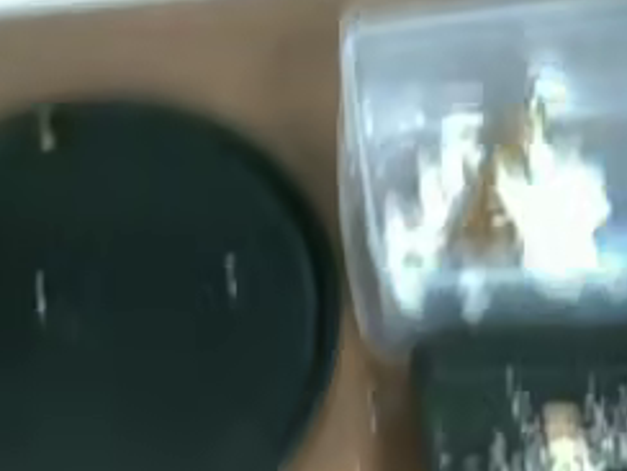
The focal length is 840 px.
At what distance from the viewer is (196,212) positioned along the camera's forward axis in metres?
0.580

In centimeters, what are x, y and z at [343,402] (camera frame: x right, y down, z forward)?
(1.6, 9.9, 51.0)

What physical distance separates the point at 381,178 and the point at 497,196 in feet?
0.269

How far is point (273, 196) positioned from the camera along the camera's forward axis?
58.3cm

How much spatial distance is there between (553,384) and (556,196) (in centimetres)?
11.2

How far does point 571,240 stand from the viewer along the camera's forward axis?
1.759 feet

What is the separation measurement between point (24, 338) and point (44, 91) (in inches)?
8.70

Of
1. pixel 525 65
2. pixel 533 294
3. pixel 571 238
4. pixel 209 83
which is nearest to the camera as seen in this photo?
pixel 533 294

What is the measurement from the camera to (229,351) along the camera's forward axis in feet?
1.724

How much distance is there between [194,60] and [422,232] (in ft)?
0.803

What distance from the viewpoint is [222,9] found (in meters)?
0.690

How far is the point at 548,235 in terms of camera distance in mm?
529

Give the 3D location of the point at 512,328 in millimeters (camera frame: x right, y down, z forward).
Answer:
(114, 54, 515)

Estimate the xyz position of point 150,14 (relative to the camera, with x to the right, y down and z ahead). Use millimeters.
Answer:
(-139, -188, 690)

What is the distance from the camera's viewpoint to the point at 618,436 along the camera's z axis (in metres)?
0.498

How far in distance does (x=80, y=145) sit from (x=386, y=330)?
0.268 metres

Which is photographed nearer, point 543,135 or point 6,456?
point 6,456

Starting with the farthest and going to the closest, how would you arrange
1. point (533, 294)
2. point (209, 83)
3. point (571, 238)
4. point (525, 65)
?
point (209, 83) > point (525, 65) > point (571, 238) > point (533, 294)

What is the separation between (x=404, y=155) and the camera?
596 mm

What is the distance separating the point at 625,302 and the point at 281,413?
8.05 inches

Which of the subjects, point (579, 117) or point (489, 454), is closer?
point (489, 454)

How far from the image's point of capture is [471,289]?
47.5 centimetres

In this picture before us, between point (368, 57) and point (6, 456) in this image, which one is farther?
point (368, 57)
